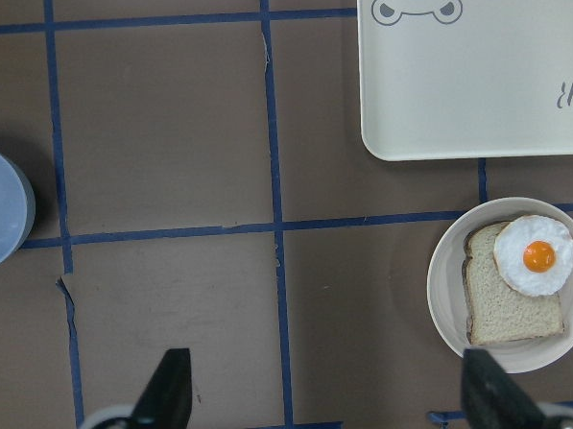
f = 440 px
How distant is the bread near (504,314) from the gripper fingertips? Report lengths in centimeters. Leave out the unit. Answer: 42.3
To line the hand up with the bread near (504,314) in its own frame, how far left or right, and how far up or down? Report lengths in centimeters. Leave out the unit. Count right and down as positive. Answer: 23.0, 11.1
